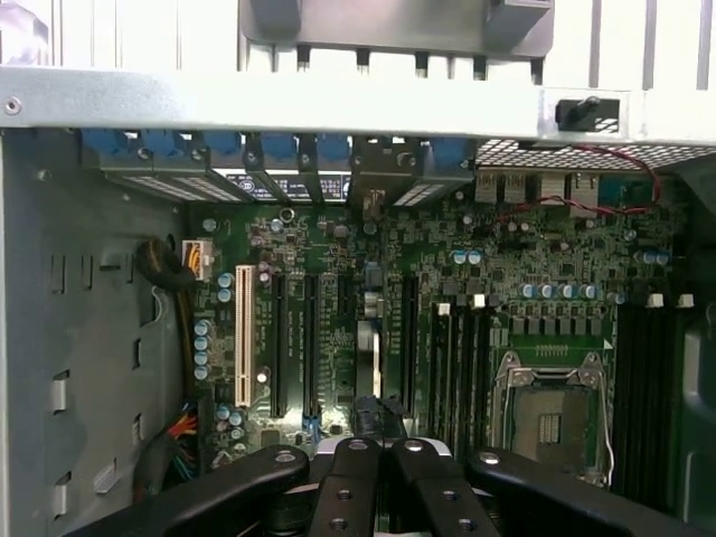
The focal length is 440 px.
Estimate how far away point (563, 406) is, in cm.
28.7
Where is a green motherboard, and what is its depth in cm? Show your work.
Pixel: (468, 310)
Edge pixels: (194, 325), (617, 340)
Apparent size = √((617 - 194)² + (340 - 325)²) = 423 px
True size ≈ 27.2 cm
Depth = focal length × true size / apparent size = 440 × 27.2 / 423 = 28.3 cm
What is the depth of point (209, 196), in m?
0.245
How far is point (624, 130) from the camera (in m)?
0.132
